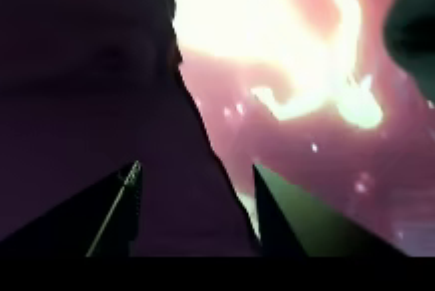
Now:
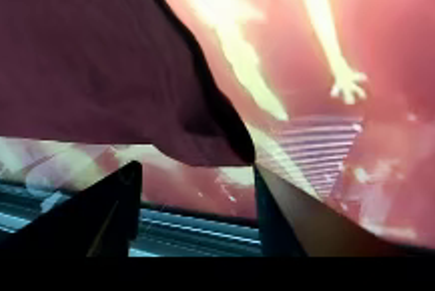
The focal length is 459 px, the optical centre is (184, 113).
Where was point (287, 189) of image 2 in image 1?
on the gripper
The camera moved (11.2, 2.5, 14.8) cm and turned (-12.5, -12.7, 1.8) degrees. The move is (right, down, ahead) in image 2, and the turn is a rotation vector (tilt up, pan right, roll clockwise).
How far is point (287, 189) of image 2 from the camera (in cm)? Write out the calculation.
In image 1: it moves with the camera, so can't triangulate
Depth by eye ≈ 13.9 cm
